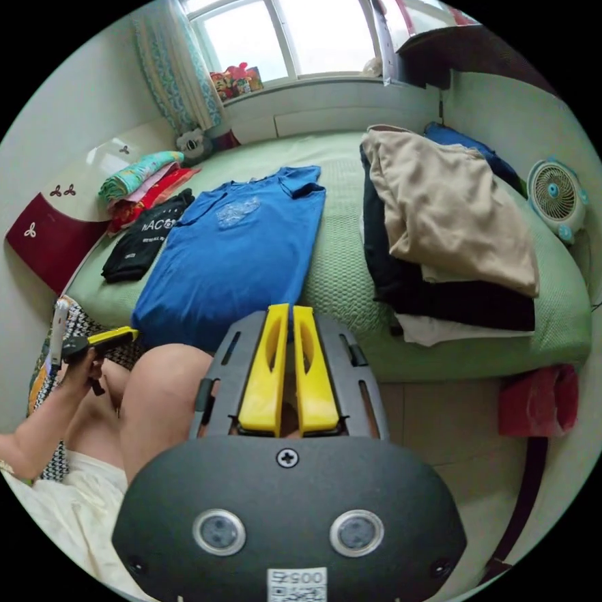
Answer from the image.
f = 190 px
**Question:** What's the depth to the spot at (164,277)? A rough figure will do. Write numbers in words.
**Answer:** forty-four centimetres

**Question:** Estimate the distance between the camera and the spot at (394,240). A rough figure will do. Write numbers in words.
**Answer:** twenty-one centimetres

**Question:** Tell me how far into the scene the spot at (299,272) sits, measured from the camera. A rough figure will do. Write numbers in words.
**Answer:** thirty-three centimetres

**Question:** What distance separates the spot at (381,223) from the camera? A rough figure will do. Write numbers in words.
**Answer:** twenty-seven centimetres

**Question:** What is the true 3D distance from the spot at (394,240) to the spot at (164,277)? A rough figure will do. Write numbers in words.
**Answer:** fifty-three centimetres

